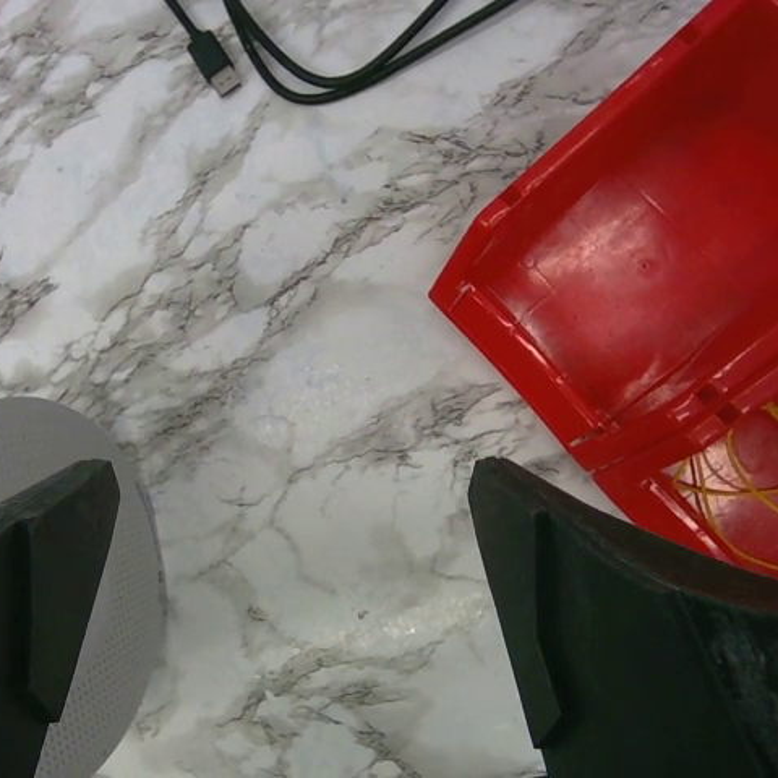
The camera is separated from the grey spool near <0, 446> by 310 millimeters.
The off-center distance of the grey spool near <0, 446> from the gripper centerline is 148 millimeters to the left.
